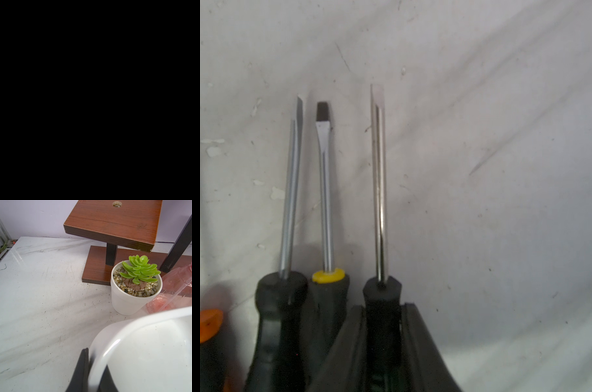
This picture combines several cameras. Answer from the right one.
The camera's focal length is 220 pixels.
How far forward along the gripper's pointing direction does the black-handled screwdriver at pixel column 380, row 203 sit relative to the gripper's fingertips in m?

Approximately 0.031 m

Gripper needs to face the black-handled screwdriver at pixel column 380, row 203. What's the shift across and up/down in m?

0.002 m to the left, 0.036 m up

